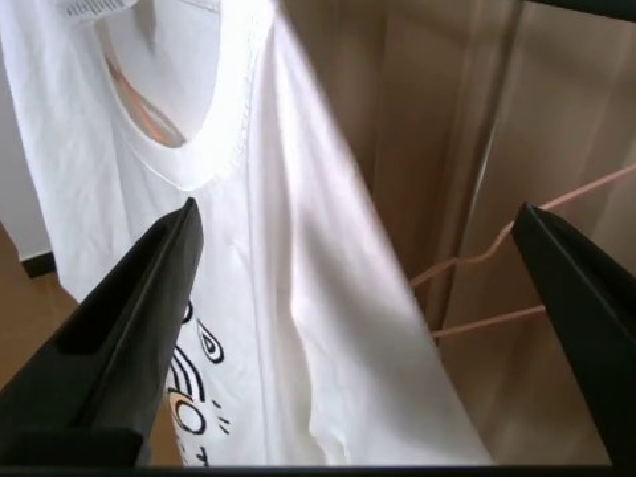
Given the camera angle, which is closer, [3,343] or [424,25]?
[424,25]

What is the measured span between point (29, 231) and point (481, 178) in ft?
6.087

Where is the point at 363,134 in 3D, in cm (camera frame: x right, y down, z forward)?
(8.9, -20.0, 82.4)

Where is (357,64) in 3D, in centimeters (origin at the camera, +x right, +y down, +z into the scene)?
(6.9, -30.3, 74.2)

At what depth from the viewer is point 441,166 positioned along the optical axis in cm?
70.9

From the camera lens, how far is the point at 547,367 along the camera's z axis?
0.752 m

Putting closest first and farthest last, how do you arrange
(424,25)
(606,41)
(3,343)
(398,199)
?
(606,41) < (424,25) < (398,199) < (3,343)

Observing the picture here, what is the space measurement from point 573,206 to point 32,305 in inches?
75.47

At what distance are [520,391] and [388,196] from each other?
472 mm

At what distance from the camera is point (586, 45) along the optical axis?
462mm

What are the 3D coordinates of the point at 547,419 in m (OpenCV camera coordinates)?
(0.446, 0.351, 0.811)

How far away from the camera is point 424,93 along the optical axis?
664 millimetres

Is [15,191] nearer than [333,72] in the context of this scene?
No

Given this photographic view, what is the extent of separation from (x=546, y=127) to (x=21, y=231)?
6.469 ft

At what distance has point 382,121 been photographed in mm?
774

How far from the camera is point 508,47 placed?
530mm

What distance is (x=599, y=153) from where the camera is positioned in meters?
0.511

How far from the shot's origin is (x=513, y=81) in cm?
55.0

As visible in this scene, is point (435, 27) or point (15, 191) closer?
point (435, 27)

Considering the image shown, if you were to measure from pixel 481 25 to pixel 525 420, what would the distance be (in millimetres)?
765

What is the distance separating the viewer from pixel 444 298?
2.889 ft

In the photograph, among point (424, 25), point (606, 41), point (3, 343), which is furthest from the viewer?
point (3, 343)

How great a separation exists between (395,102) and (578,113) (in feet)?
0.964
